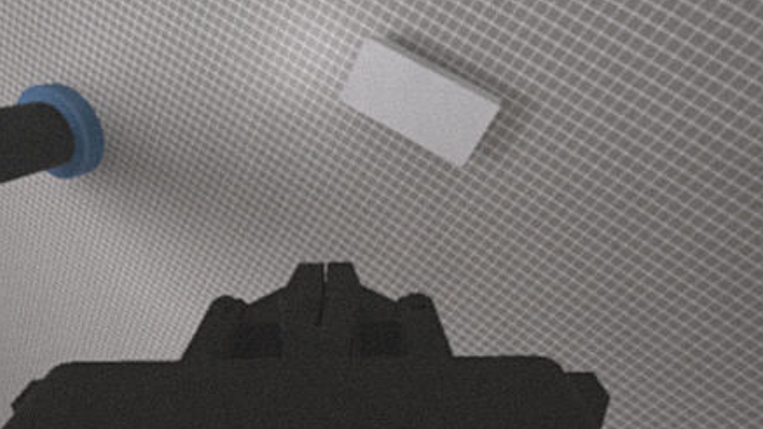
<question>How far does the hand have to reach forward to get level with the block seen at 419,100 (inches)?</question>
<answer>7.0</answer>
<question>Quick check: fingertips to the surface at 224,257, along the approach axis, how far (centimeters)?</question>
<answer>26.5</answer>
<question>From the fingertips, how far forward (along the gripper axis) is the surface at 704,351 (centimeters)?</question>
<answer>14.2</answer>
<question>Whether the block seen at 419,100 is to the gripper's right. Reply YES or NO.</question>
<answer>YES.</answer>
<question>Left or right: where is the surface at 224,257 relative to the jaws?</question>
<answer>left</answer>
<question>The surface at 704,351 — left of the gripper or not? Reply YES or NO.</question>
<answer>NO.</answer>
